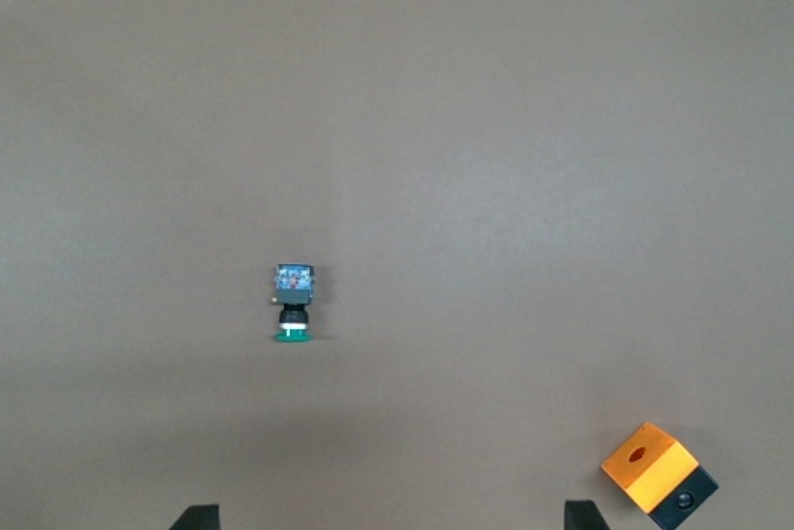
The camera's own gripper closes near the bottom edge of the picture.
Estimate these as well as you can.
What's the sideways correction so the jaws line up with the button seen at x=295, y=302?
Should be 12 centimetres left.
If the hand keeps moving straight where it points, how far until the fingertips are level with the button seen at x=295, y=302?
43 centimetres ahead.
